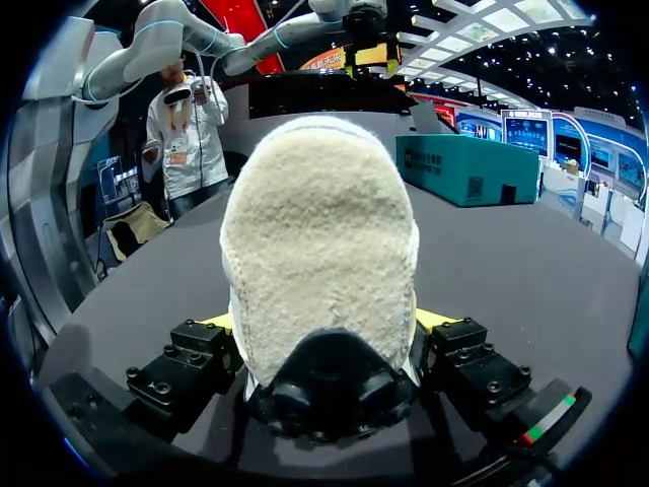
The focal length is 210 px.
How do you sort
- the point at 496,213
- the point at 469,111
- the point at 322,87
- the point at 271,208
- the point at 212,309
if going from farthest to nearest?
the point at 469,111
the point at 322,87
the point at 496,213
the point at 212,309
the point at 271,208

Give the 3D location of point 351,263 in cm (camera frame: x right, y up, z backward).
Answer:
(0.6, -0.8, -6.0)

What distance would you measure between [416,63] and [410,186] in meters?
5.783

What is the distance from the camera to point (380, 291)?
6.1cm

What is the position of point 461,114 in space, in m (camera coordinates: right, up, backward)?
(3.575, 3.206, -4.318)

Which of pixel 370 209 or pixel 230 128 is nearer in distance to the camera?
pixel 370 209

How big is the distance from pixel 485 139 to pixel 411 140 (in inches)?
9.81

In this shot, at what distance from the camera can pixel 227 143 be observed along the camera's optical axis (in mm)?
2283

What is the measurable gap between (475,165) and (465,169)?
2.4cm

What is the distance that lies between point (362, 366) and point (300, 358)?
0.017 meters

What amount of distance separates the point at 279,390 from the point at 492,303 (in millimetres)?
175

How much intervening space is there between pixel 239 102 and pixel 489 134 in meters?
6.190

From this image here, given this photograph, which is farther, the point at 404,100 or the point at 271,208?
the point at 404,100

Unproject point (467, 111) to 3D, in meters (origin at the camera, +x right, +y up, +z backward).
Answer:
(3.780, 3.324, -4.243)

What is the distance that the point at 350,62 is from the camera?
1.274ft

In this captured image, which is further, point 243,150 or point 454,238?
point 243,150

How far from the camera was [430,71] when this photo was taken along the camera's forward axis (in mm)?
3971

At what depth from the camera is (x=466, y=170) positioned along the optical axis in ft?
1.092

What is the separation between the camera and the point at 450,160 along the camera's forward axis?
36.7cm

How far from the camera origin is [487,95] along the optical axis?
3.979m

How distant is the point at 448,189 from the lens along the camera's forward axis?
0.393m

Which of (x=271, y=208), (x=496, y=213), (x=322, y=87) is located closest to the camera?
(x=271, y=208)

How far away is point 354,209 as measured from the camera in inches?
2.35
